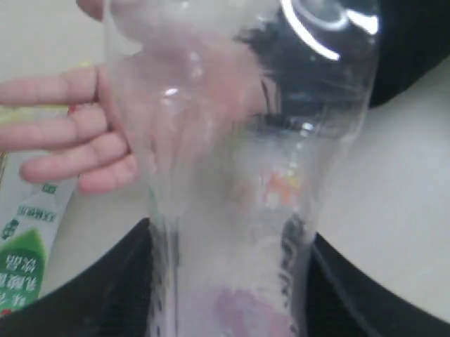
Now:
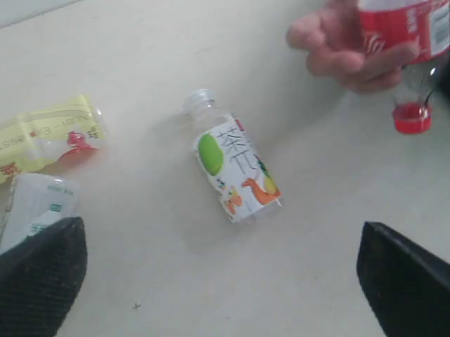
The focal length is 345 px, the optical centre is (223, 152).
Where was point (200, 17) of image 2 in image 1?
out of view
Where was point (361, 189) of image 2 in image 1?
[419, 189]
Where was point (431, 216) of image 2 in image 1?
out of view
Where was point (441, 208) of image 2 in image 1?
out of view
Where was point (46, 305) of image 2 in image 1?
on the gripper
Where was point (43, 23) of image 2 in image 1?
out of view
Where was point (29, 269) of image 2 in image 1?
on the gripper
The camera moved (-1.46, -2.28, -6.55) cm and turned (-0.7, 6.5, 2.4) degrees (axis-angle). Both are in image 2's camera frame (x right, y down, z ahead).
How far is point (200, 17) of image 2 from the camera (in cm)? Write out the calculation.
In image 1: out of view, so can't triangulate
Estimated depth ≈ 52.2 cm
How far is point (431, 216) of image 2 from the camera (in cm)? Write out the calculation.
In image 1: out of view, so can't triangulate
Estimated depth ≈ 52.1 cm
